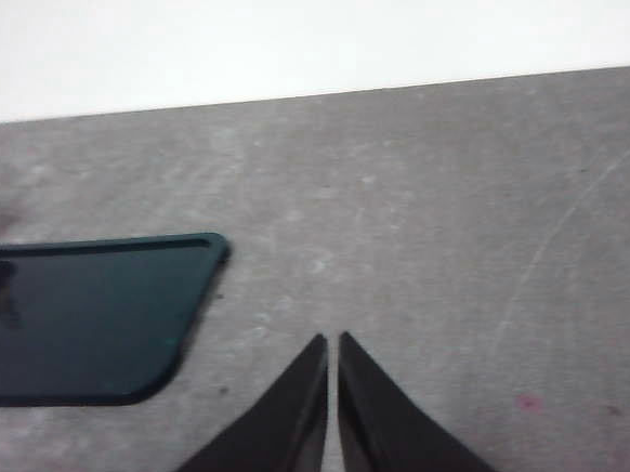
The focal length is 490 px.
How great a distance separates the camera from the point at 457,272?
0.33 metres

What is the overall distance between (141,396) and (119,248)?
171 mm

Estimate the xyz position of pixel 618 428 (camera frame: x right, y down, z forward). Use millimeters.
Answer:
(137, 87, 218)

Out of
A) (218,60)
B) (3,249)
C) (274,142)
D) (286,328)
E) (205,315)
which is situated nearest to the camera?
(286,328)

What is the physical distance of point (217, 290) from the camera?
1.143 ft

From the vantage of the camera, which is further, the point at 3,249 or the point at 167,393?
the point at 3,249

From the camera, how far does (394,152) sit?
19.60 inches

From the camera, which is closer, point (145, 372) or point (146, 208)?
point (145, 372)

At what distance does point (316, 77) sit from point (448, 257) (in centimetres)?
41.9

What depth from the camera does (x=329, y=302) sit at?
0.32 meters

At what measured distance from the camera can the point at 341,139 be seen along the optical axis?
54.9cm

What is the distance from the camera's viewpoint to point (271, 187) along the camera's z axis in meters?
0.47

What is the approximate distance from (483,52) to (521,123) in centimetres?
16.4

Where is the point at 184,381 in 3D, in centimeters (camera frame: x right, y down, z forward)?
(-7.4, 8.3, 28.3)

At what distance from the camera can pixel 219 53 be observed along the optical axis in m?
0.68

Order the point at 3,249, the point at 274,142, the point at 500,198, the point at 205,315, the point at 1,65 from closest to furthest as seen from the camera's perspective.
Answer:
the point at 205,315 → the point at 500,198 → the point at 3,249 → the point at 274,142 → the point at 1,65

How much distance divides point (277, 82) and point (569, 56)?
0.38 m

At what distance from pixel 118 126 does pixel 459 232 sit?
53.3 cm

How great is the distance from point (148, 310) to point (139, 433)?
9.7 cm

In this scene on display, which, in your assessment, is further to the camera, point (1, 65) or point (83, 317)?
point (1, 65)

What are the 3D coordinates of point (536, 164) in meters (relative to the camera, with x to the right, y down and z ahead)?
(0.199, -0.065, 0.434)

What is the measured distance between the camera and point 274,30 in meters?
0.65

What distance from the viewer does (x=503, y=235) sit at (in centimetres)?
35.2
